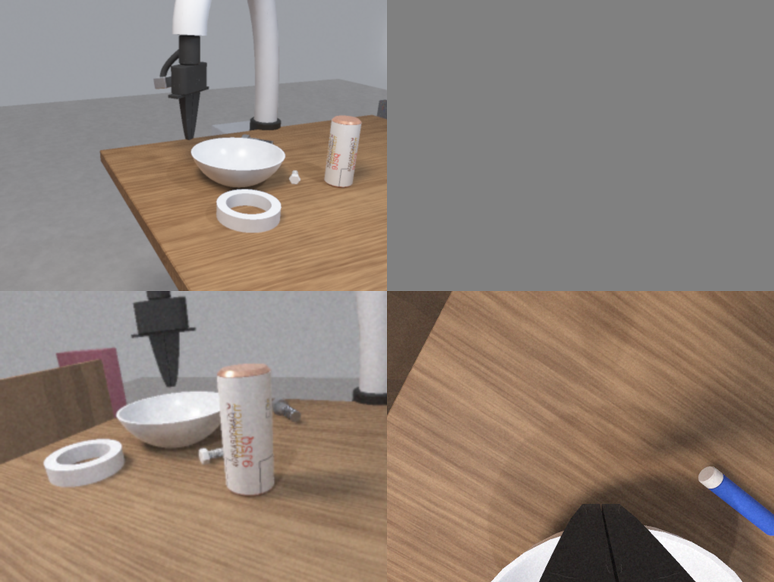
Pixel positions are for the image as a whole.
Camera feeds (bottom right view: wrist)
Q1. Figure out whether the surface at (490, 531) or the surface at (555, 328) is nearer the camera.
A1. the surface at (555, 328)

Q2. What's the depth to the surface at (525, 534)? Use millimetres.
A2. 187 mm

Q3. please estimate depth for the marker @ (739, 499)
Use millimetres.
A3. 165 mm

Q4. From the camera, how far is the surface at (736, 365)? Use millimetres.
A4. 164 mm

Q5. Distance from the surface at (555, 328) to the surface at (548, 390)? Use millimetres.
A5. 44 mm

